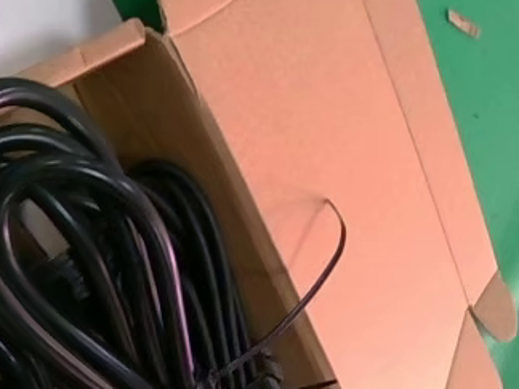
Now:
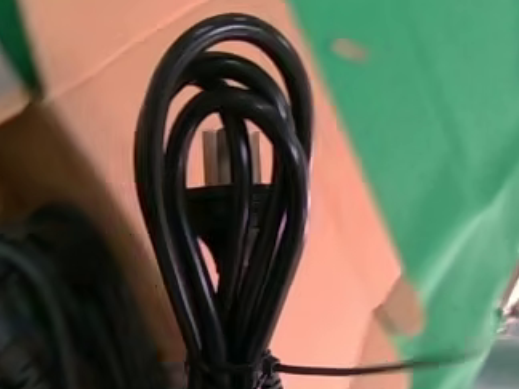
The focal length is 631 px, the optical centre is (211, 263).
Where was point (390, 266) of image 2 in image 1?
[488, 261]
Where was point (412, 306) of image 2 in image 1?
[506, 310]
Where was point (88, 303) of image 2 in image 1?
[187, 280]
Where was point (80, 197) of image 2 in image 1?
[190, 157]
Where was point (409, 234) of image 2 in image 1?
[507, 231]
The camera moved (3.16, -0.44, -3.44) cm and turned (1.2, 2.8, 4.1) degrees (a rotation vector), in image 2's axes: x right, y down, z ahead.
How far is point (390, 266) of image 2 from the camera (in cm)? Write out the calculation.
Match in image 1: (488, 261)
Lens distortion: small
Without the rotation = (488, 261) rotated by (-1.2, -2.8, -4.1) degrees = (452, 256)
Shift in x = 452 − 390 = 62 px
Pixels from centre = 452 − 211 = 241 px
Depth = (focal length × move right − pixels from centre × move ahead) ÷ shift = (631 × 3.16 − 241 × (-3.44)) ÷ 62 = (1993.96 − (-829.04)) ÷ 62 = 2823 ÷ 62 = 45.5 cm
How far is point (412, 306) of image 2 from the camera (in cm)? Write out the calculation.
Match in image 1: (506, 310)
Lens distortion: small
Without the rotation = (506, 310) rotated by (-1.2, -2.8, -4.1) degrees = (473, 302)
Shift in x = 473 − 412 = 61 px
Pixels from centre = 473 − 211 = 262 px
Depth = (focal length × move right − pixels from centre × move ahead) ÷ shift = (631 × 3.16 − 262 × (-3.44)) ÷ 61 = (1993.96 − (-901.28)) ÷ 61 = 2895.24 ÷ 61 = 47.5 cm
